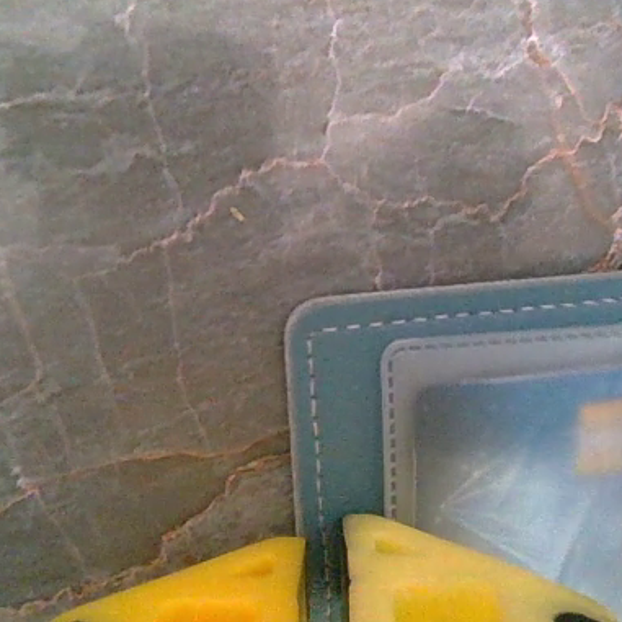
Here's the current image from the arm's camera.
required fingertip move to reach the open card holder seen at (348, 387):
0.3 cm right; 2.4 cm up; 0.5 cm forward
